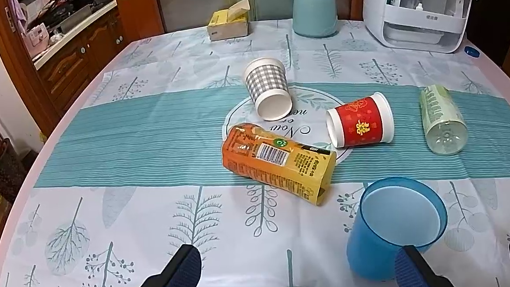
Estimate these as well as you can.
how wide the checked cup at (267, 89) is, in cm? 6.0cm
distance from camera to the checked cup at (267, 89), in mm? 370mm
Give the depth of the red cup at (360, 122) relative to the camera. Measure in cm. 33.0cm
